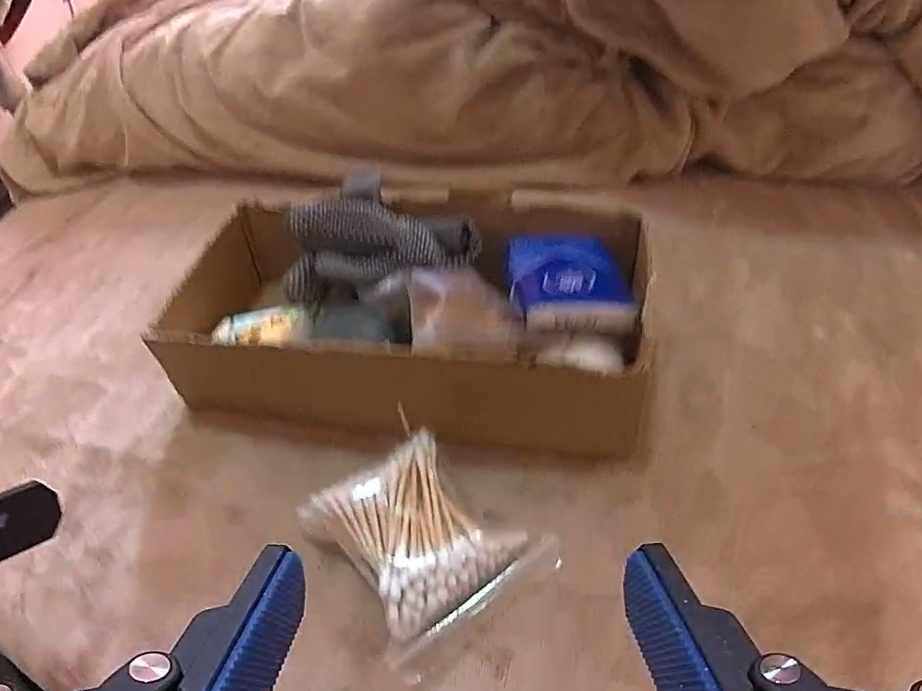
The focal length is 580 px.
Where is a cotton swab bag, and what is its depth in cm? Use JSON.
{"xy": [421, 536], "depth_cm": 23.7}
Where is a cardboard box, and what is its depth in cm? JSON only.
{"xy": [415, 395], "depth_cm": 26.4}
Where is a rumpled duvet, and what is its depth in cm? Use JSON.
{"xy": [566, 18], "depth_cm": 39.9}
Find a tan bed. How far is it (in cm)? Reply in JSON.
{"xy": [849, 423], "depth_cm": 26.7}
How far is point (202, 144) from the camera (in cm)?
52.0
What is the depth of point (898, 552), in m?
0.214
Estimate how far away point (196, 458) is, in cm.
30.3
